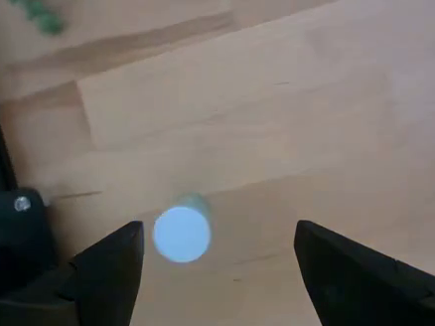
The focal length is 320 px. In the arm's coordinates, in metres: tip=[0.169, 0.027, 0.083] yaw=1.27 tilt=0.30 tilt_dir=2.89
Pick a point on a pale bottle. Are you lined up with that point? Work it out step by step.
Pale bottle: at (183, 232)
Spot straight below the gripper: (212, 219)
Offset right in the picture: about -0.014 m
Offset up in the picture: about -0.005 m
Picture right, in the arm's axes = (cos(yaw), sin(yaw)) = (cos(1.27), sin(1.27)) = (0.296, 0.955)
Picture up, in the arm's axes = (-sin(yaw), cos(yaw)) = (-0.955, 0.296)
Move = offset right * picture right + offset up * picture up = -0.014 * (0.296, 0.955) + (-0.005) * (-0.955, 0.296) = (0.001, -0.015) m
New position = tip + move = (0.169, 0.027) + (0.001, -0.015) = (0.170, 0.012) m
Length of the move = sqrt(0.001^2 + (-0.015)^2) = 0.015 m
Lined up (within 0.02 m)? 0.015 < 0.02, so yes
